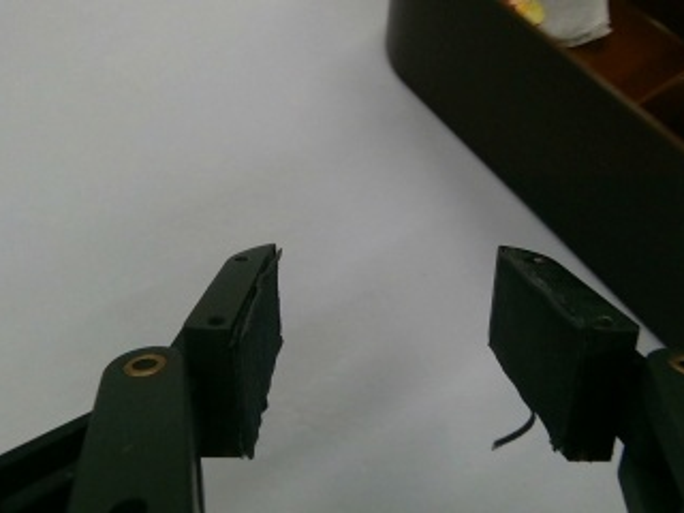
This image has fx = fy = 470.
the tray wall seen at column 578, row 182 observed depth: 15.1 cm.
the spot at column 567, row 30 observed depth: 20.8 cm.
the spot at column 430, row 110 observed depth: 20.3 cm.
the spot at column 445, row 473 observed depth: 14.2 cm.
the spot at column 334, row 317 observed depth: 16.4 cm.
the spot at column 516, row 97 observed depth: 15.5 cm.
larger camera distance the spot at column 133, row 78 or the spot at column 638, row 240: The spot at column 133, row 78.
